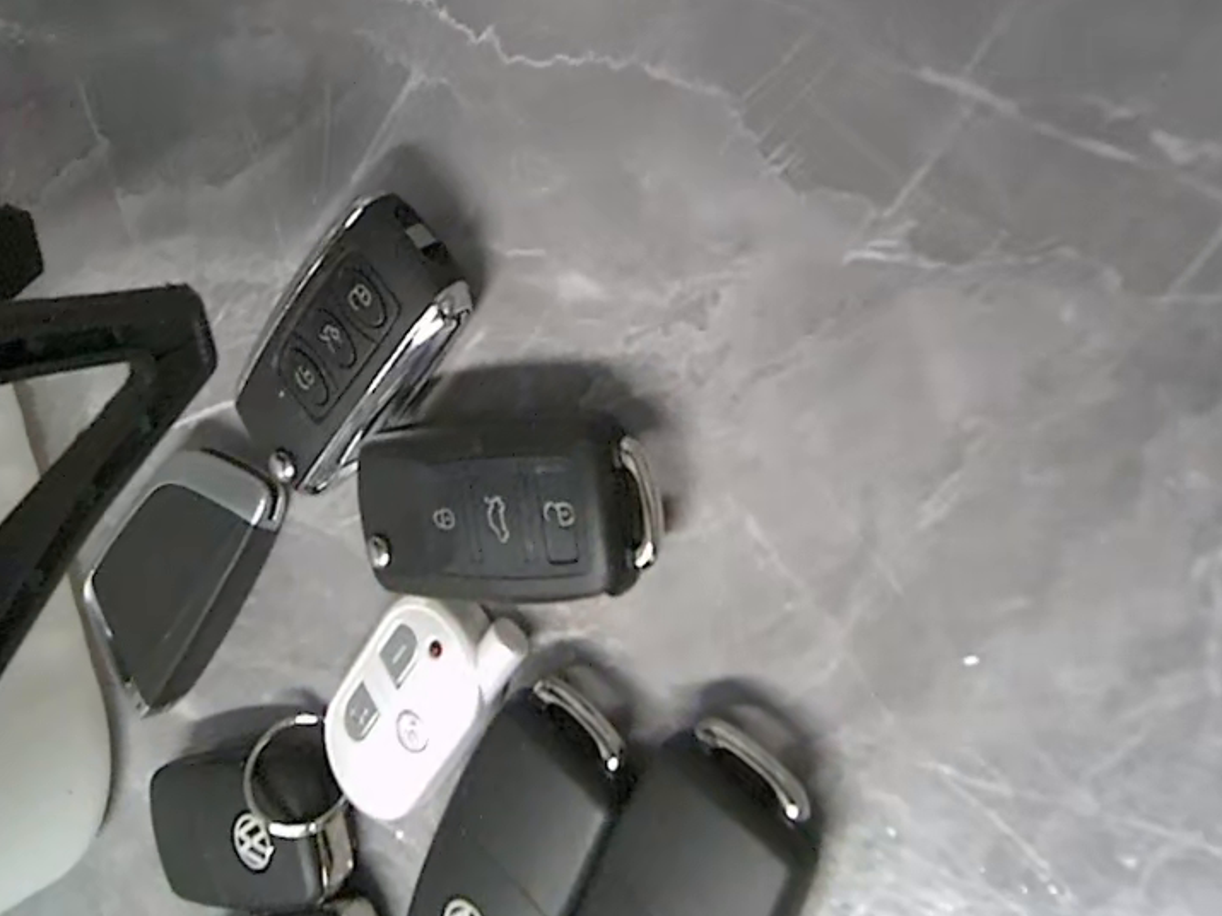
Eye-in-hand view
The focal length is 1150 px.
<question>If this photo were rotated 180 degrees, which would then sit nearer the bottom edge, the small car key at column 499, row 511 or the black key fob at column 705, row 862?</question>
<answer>The small car key.</answer>
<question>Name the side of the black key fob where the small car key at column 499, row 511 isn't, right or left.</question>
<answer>Right.</answer>
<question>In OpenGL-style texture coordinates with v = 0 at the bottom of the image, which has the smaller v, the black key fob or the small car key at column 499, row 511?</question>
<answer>The black key fob.</answer>
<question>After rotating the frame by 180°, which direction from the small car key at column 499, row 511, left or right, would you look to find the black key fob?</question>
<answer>Left.</answer>
